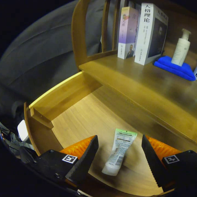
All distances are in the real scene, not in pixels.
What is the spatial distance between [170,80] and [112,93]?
187 mm

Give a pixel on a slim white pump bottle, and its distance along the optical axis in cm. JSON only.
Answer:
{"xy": [181, 49], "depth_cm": 14.0}

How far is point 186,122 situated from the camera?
0.08 metres

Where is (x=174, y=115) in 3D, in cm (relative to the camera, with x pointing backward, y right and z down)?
(-10.0, 11.5, 3.1)

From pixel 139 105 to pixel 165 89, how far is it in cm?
7.5

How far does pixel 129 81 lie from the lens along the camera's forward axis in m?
0.17

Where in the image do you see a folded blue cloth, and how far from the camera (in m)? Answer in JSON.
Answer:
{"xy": [173, 68], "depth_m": 0.171}

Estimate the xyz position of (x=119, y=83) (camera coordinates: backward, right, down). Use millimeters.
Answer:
(-170, 39, -33)

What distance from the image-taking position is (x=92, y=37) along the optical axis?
0.57 meters

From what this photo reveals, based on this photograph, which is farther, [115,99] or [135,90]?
[115,99]

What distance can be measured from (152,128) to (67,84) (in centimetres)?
27.1

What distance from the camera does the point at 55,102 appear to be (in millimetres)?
247

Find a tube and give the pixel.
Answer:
(119,155)

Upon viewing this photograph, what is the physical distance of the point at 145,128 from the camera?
0.20m

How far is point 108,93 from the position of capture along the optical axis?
11.83 inches

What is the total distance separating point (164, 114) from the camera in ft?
0.35

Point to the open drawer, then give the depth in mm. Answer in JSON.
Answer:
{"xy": [82, 120], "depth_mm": 252}

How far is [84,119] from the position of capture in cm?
25.3

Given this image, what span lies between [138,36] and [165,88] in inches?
6.83

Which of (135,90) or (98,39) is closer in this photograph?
(135,90)

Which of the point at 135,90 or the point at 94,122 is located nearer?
the point at 135,90
